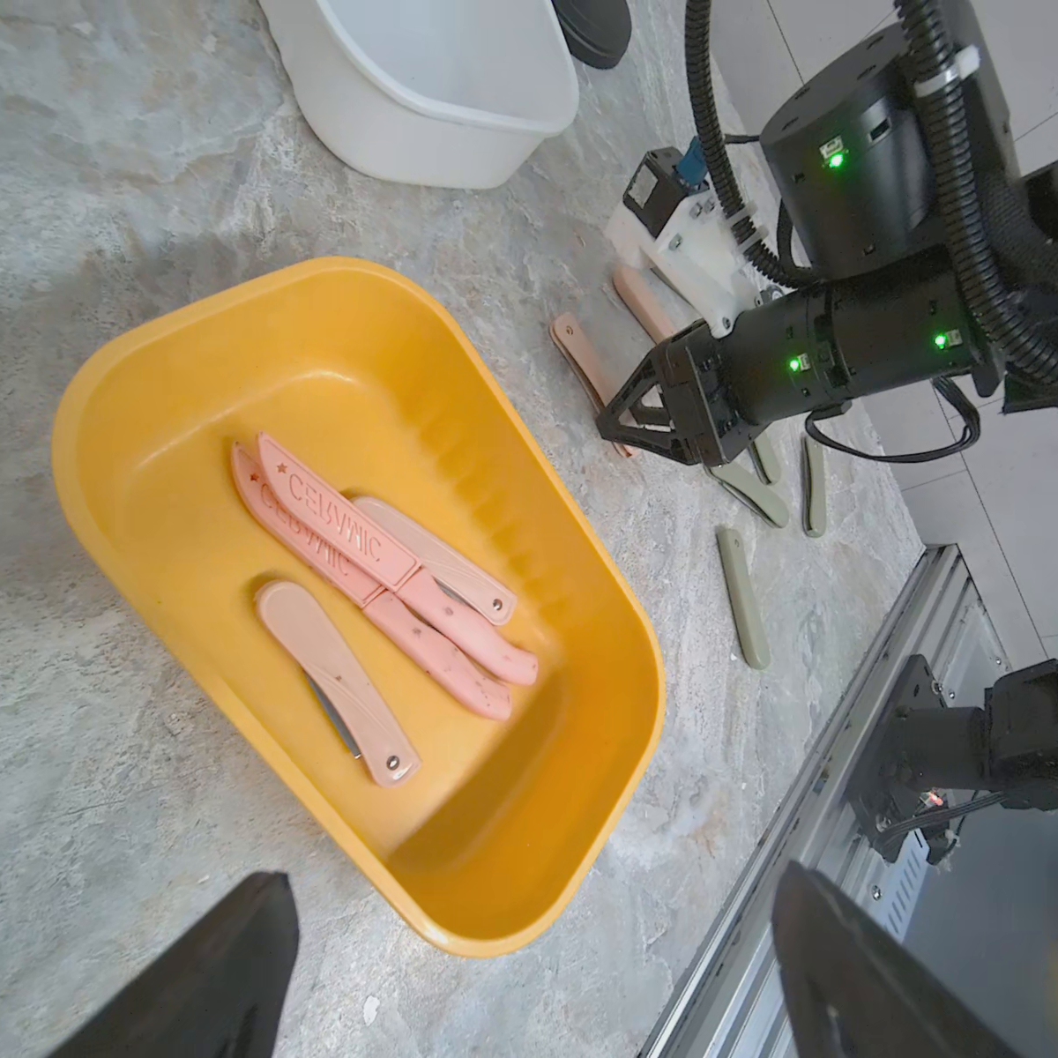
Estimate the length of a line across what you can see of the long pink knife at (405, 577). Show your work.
Actual size ≈ 16.3 cm
Opposite edges: (258, 457), (534, 681)
Apparent size = √((534 − 258)² + (681 − 457)²) = 355 px
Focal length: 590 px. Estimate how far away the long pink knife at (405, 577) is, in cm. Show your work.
Depth = focal length × actual size ÷ apparent size = 590 × 16.3 ÷ 355 = 27.1 cm
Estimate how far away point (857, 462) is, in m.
0.605
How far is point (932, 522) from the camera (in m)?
0.707
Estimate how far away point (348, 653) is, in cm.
25.3
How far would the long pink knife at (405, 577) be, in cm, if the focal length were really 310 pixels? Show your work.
Depth = focal length × actual size ÷ apparent size = 310 × 16.3 ÷ 355 = 14.2 cm
